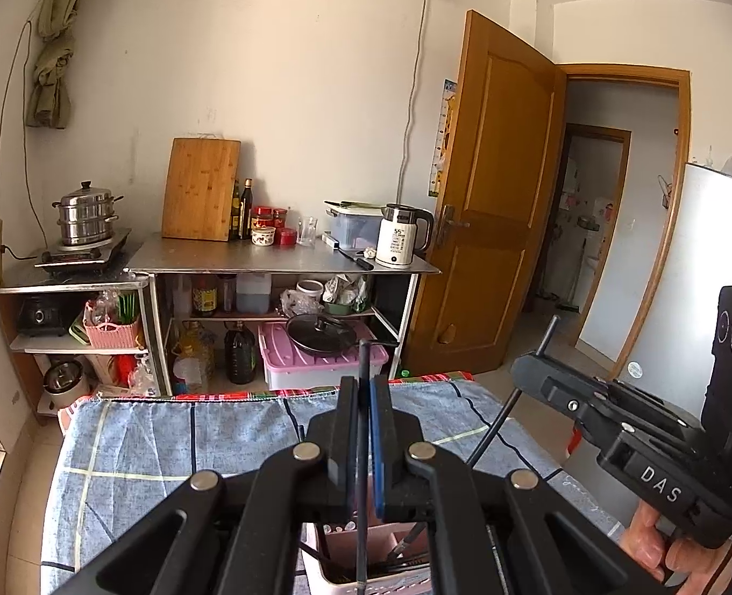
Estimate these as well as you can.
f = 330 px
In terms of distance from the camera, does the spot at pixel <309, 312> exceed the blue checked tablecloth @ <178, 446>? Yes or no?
Yes
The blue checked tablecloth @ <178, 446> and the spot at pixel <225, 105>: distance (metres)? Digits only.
1.35
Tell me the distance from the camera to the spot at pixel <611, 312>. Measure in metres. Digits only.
2.26
